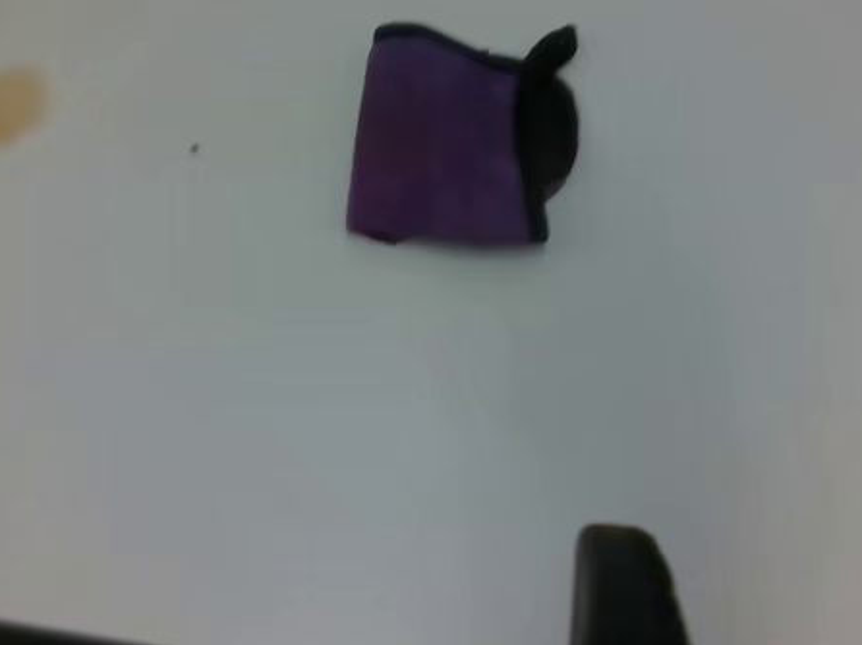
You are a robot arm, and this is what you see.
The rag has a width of 4.5 in.
